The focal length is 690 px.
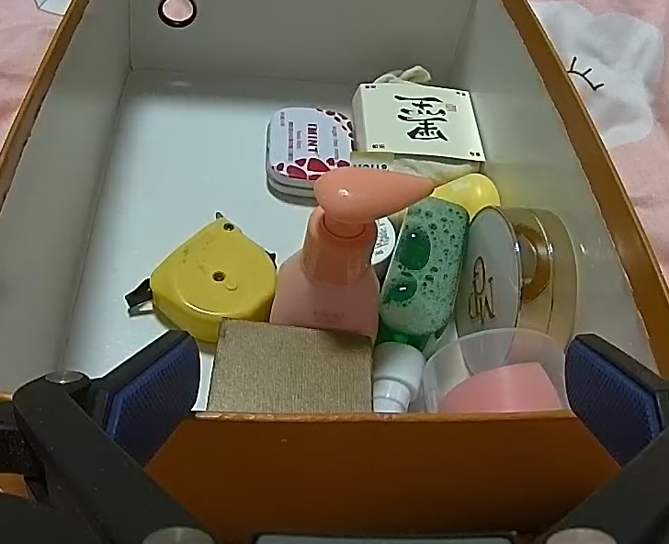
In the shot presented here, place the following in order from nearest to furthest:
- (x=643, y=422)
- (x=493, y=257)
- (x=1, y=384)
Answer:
(x=643, y=422) → (x=1, y=384) → (x=493, y=257)

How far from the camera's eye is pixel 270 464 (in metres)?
0.16

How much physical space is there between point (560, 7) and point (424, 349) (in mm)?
297

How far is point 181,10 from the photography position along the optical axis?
0.39 meters

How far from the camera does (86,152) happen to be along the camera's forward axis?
0.32 m

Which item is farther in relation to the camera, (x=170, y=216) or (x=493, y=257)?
(x=170, y=216)

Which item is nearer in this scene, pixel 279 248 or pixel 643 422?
pixel 643 422

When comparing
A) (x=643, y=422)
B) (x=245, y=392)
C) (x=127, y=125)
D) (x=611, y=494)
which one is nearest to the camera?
(x=611, y=494)

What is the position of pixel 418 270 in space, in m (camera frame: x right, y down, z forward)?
(0.036, 0.000, 0.294)

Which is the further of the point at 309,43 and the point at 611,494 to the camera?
the point at 309,43

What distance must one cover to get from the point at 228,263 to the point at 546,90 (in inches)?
6.45

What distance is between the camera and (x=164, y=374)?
124 millimetres

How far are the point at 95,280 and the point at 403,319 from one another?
150mm

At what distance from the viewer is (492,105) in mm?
358

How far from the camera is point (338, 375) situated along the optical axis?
9.99 inches

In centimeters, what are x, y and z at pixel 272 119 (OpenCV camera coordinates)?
(-3.6, -8.6, 38.5)

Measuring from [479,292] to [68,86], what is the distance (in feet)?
0.64

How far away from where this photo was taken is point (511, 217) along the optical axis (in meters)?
0.28

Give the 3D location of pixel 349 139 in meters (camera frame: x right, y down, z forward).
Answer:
(0.008, -0.075, 0.381)

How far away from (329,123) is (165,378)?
0.926 feet

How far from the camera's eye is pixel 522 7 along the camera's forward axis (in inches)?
12.37

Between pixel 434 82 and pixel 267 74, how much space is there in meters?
0.11

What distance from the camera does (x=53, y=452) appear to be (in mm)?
81
